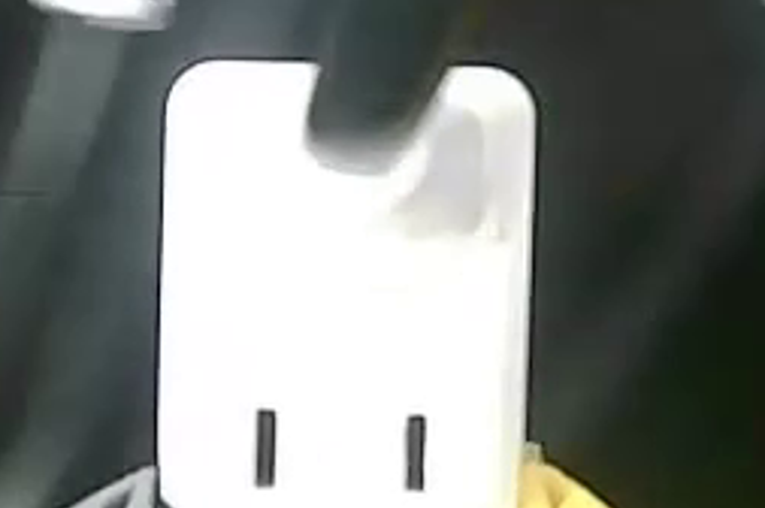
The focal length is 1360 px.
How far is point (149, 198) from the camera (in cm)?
18.2
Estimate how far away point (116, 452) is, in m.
0.177
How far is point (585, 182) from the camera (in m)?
0.170
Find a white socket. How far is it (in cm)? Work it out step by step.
Location: (346, 325)
Edge pixels: (158, 392), (524, 404)
Apparent size = √((524 − 158)² + (404 − 392)²) = 366 px
Actual size ≈ 3.2 cm
Depth = focal length × actual size ÷ apparent size = 1360 × 3.2 ÷ 366 = 11.9 cm
